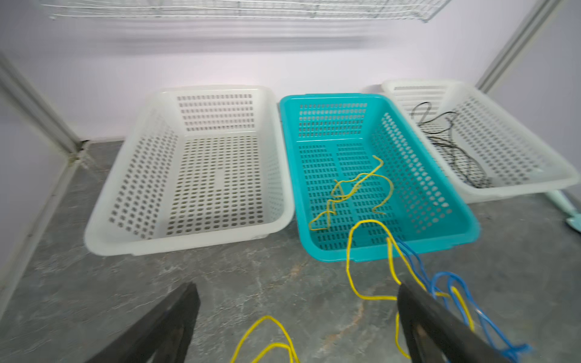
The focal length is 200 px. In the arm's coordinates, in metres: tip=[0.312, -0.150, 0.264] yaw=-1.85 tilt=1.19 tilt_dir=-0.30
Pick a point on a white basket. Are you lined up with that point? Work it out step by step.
White basket: pixel (196, 188)
Where the gripper would land, going straight down: (282, 347)
Gap right in the picture ≈ -0.182 m
Gap up in the picture ≈ 0.242 m
Picture right, in the arm's axes = (cos(yaw), sin(yaw)) = (cos(-1.85), sin(-1.85)) = (-0.276, -0.961)
Picture up, in the arm's axes = (-sin(yaw), cos(yaw)) = (0.961, -0.276)
Move = gap right * picture right + gap up * picture up = -0.182 * (-0.276, -0.961) + 0.242 * (0.961, -0.276) = (0.283, 0.108) m
Target = tip + move = (0.312, -0.150) + (0.283, 0.108) = (0.595, -0.042) m
Length of the move = sqrt(0.283^2 + 0.108^2) = 0.303 m
Lined up (within 0.02 m)? 0.303 >= 0.02, so no
